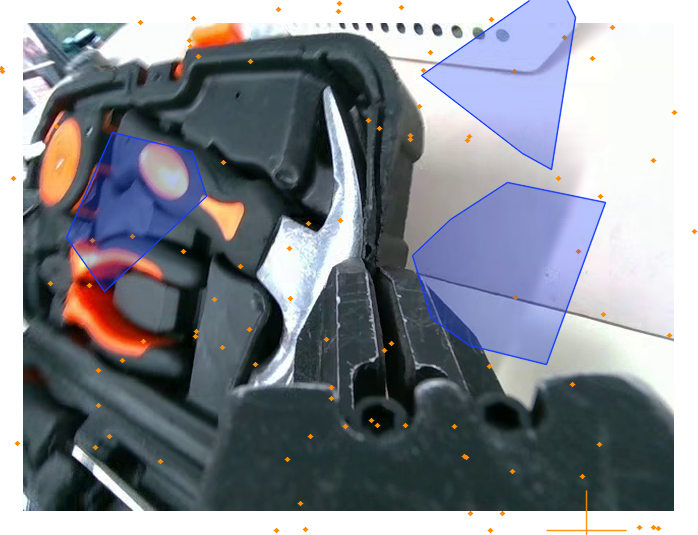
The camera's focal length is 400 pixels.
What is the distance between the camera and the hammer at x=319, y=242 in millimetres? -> approximately 114 mm
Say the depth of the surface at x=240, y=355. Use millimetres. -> approximately 126 mm
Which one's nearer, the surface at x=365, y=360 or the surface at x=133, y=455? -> the surface at x=365, y=360
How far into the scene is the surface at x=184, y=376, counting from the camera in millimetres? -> approximately 148 mm
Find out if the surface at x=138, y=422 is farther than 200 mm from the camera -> nope
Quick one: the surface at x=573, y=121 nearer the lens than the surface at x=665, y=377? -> nope
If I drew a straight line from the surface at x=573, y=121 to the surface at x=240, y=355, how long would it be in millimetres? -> approximately 198 mm
